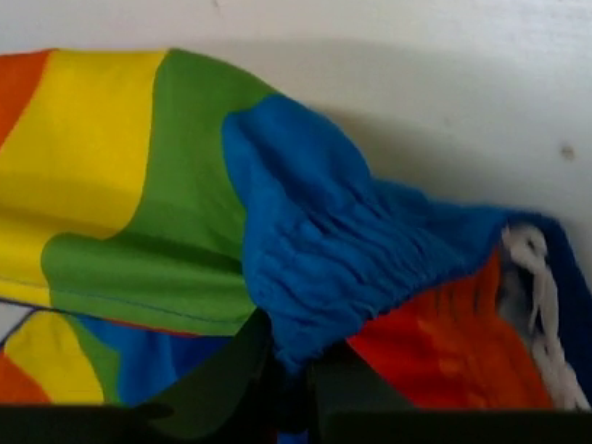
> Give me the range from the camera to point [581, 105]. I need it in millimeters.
239
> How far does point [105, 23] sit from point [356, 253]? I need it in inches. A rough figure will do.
13
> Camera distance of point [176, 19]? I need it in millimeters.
344
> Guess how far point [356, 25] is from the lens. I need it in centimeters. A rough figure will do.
29
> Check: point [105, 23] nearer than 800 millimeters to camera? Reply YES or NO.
YES.
